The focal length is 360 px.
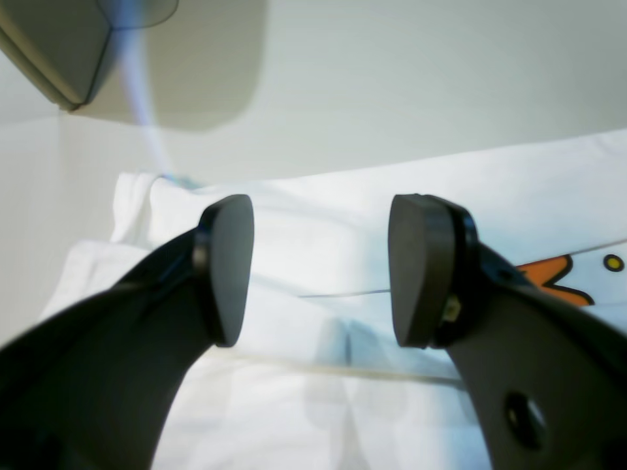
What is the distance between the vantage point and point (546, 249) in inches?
8.52

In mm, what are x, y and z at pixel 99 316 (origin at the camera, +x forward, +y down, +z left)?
(64, 14, 37)

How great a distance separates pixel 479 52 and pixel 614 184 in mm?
160

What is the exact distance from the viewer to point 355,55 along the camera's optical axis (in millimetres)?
322

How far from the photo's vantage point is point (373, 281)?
0.732 ft

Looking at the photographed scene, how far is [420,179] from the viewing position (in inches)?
9.98

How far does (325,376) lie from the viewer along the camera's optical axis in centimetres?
20.3

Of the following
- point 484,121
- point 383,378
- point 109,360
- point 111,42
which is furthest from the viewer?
point 111,42

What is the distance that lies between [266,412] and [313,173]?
164 millimetres

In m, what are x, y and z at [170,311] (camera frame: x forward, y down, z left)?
(0.078, 0.017, 0.031)

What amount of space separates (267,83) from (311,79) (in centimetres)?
3.9

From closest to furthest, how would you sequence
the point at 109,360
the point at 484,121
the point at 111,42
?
the point at 109,360 → the point at 484,121 → the point at 111,42

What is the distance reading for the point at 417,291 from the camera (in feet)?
0.279

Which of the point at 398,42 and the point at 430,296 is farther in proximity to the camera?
the point at 398,42

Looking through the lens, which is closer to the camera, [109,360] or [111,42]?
[109,360]

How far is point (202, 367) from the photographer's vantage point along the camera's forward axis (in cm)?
21.4

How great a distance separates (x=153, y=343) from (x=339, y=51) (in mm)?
322

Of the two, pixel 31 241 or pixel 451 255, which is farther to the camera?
pixel 31 241

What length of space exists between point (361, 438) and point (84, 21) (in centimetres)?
40.3

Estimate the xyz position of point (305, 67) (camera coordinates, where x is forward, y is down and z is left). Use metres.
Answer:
(0.322, -0.151, 0.007)

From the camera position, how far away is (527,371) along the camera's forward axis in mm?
64

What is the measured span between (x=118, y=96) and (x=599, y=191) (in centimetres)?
39.7

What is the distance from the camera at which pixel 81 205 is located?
28.3 centimetres
